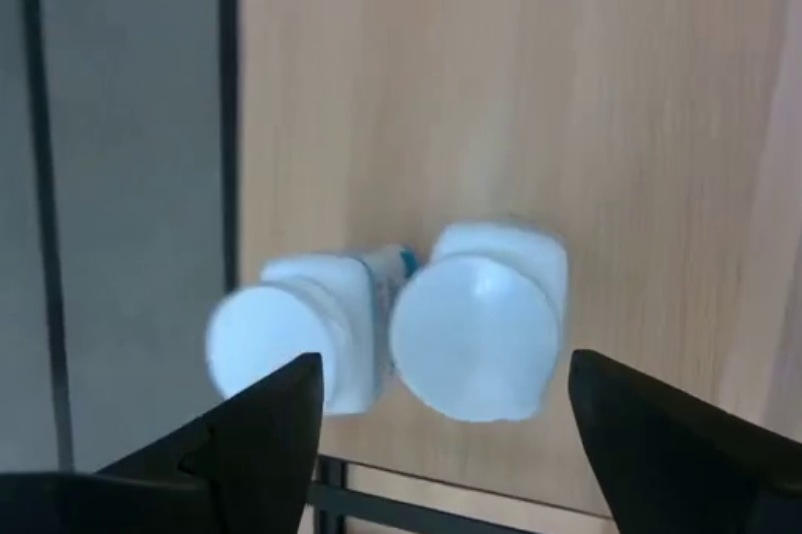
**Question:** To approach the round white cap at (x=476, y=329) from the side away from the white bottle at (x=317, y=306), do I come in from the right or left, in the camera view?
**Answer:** Right.

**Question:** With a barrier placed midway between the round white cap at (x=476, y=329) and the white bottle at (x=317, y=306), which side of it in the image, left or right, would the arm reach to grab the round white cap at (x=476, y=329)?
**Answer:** Right.

